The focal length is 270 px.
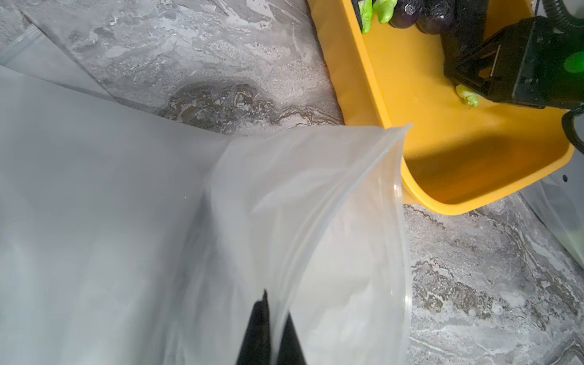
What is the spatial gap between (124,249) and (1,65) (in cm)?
15.1

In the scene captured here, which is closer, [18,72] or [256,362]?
[256,362]

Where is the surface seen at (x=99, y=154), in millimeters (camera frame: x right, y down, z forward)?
(-144, -20, 187)

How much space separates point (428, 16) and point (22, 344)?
441mm

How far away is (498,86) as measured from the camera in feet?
0.89

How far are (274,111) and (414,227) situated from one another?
0.610 feet

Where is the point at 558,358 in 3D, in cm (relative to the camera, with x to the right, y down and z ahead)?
(31.0, 19.2, 34.6)

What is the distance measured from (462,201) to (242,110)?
0.20m

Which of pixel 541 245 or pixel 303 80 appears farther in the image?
pixel 541 245

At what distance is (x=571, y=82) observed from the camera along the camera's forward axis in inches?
9.08

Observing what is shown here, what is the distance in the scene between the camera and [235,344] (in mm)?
182

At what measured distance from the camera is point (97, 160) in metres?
0.19

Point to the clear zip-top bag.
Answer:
(84, 230)

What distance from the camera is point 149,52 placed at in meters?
0.21

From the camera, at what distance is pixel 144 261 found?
189 mm

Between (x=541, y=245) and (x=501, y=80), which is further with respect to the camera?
(x=541, y=245)

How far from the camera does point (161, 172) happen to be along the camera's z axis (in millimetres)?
202

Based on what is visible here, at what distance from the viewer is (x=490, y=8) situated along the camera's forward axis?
12.65 inches
